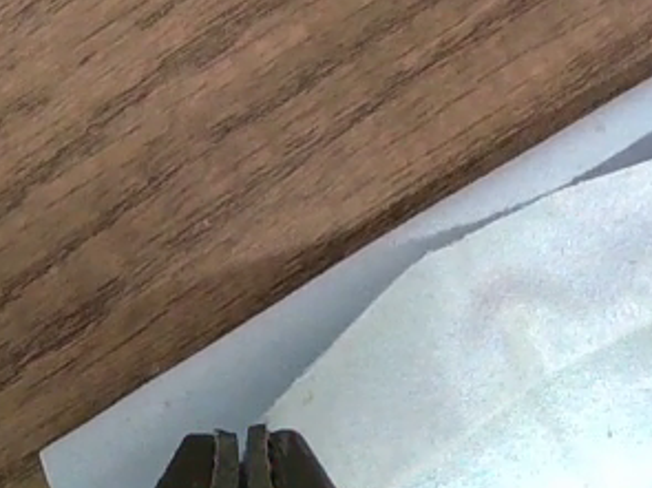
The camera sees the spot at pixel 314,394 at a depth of 13.0 centimetres.
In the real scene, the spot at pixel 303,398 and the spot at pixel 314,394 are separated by 0.2 centimetres, point to point.
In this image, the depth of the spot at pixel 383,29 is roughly 13.6 centimetres.
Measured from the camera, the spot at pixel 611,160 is 13.9 centimetres away.
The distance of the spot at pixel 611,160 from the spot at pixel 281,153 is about 5.1 centimetres.
